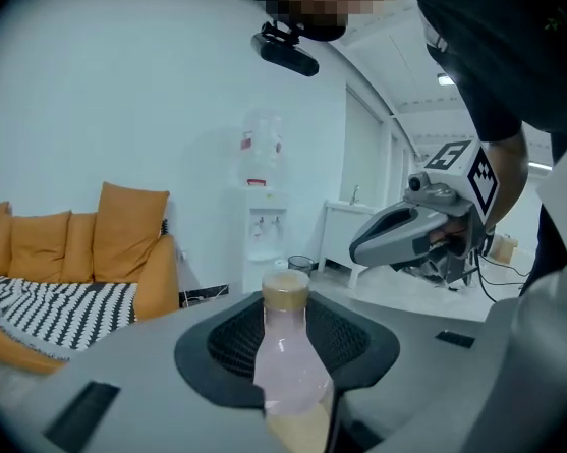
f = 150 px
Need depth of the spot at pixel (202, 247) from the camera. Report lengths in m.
1.04 meters.
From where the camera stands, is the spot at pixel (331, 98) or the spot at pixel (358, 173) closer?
The spot at pixel (331, 98).
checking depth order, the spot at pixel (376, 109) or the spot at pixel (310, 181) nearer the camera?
The spot at pixel (310, 181).
